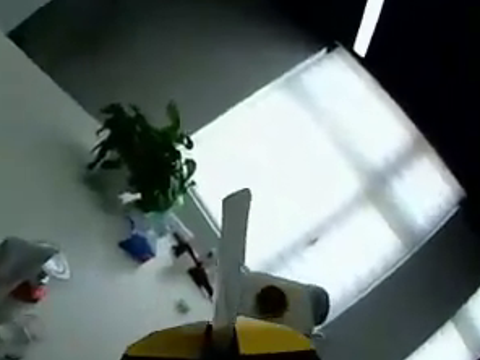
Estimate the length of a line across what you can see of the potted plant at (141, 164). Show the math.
Physical size: about 34.4 cm
Endpoints: (140, 111), (143, 213)
Apparent size = sqrt((143 - 140)^2 + (213 - 111)^2) = 102 px
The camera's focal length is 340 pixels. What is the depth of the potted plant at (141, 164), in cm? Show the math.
Depth = focal length * physical size / apparent size = 340 * 34.4 / 102 = 114.7 cm
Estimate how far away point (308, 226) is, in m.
2.449
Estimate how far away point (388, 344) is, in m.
2.028
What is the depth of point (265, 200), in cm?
256.2
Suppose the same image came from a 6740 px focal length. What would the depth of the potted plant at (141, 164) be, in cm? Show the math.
Depth = focal length * physical size / apparent size = 6740 * 34.4 / 102 = 2273.1 cm
